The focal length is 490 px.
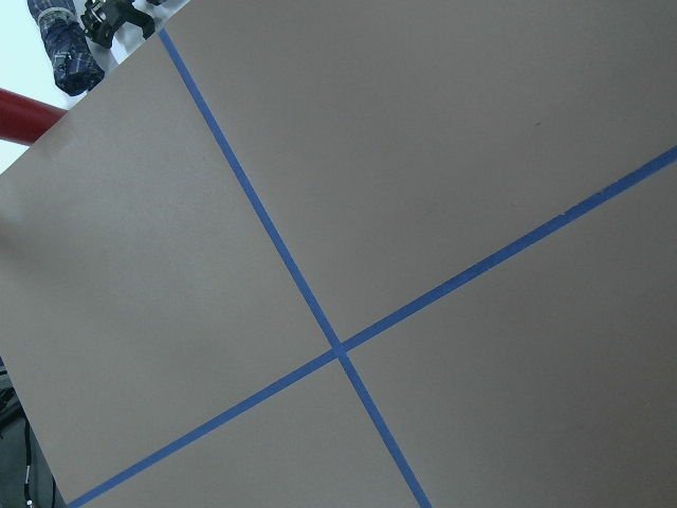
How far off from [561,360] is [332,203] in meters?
0.248

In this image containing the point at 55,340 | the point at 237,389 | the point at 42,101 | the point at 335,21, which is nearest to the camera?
the point at 335,21

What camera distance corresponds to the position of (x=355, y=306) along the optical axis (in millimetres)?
475

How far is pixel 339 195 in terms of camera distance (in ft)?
1.574

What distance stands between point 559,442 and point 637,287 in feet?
0.478

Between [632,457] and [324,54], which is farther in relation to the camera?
[324,54]

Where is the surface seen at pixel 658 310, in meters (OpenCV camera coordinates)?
(0.256, 0.043, 0.394)

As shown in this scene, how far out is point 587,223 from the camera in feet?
1.346

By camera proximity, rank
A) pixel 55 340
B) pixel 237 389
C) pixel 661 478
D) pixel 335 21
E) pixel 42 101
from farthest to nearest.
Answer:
1. pixel 42 101
2. pixel 55 340
3. pixel 237 389
4. pixel 335 21
5. pixel 661 478

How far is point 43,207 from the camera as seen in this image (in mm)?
601

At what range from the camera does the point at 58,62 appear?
0.646 m

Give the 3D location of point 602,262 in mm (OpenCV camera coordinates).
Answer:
(218, 5, 407)

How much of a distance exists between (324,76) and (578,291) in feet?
1.006

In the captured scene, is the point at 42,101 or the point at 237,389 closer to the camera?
the point at 237,389

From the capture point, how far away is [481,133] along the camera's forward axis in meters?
0.437

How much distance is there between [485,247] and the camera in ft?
1.432

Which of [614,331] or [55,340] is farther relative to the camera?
[55,340]

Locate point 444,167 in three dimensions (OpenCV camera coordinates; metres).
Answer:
(0.096, -0.081, 0.447)

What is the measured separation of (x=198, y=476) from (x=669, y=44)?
60.0 cm

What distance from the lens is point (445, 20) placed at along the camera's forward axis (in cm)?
44.6

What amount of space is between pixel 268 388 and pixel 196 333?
0.330 ft

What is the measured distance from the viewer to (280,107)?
1.638ft

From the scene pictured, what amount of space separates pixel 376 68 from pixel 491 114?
0.386 ft
